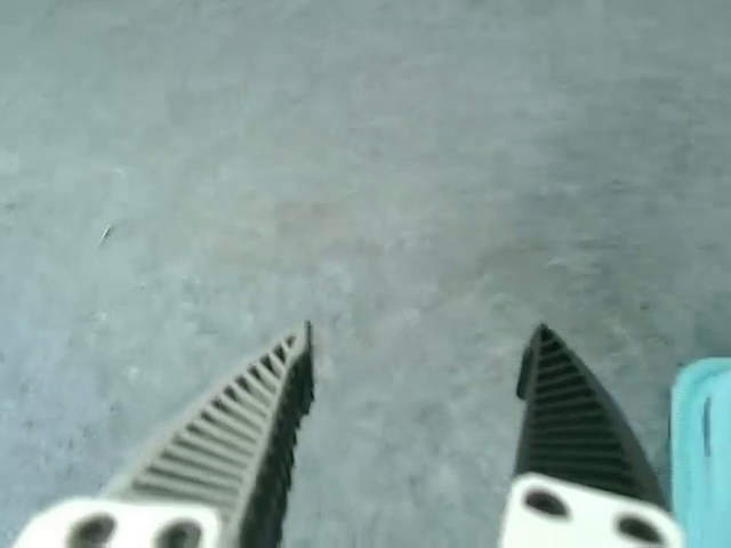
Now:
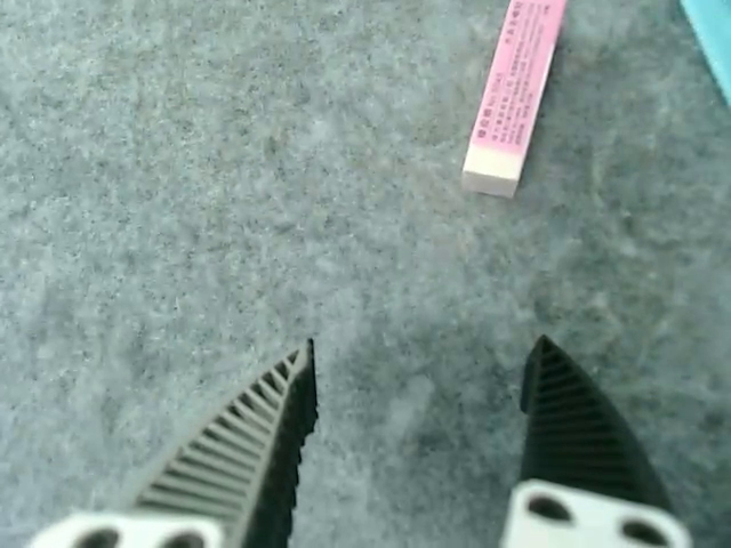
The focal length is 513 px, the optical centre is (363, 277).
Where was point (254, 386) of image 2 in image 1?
on the gripper
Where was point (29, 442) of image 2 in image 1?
out of view
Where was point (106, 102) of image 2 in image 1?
hidden
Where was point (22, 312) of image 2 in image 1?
out of view
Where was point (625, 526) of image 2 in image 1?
on the gripper
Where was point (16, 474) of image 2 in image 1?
out of view
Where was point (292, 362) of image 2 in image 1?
on the gripper
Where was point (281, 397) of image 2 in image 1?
on the gripper
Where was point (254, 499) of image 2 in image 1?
on the gripper
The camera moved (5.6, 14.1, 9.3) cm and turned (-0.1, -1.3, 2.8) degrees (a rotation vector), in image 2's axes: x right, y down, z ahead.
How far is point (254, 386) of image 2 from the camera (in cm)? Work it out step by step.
Same point in image 1: it moves with the camera, so can't triangulate
Depth ≈ 10.7 cm
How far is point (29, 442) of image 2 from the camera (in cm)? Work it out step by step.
Same point in image 1: out of view, so can't triangulate
Depth ≈ 15.7 cm
